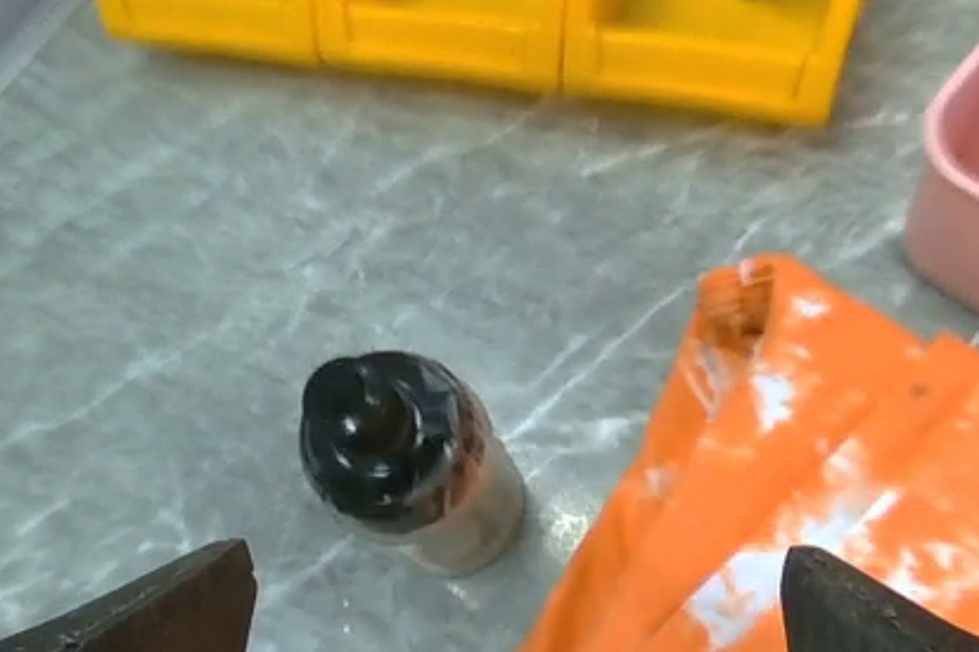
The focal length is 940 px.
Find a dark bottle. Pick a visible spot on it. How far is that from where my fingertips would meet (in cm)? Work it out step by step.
Where the fingertips would meet: pixel (510, 569), depth ≈ 14.9 cm
Dark bottle: pixel (401, 451), depth ≈ 28.5 cm
Forward = object depth - fingertip depth = 28.5 - 14.9 = 13.6 cm
Right of the fingertips ≈ -3.8 cm
Down from the fingertips ≈ -1.9 cm
Distance = sqrt(forward^2 + right^2 + down^2) = sqrt(13.6^2 + (-3.8)^2 + (-1.9)^2) = 14.2 cm
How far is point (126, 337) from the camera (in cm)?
45.0
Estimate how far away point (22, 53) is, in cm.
52.1
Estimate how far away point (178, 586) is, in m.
0.123
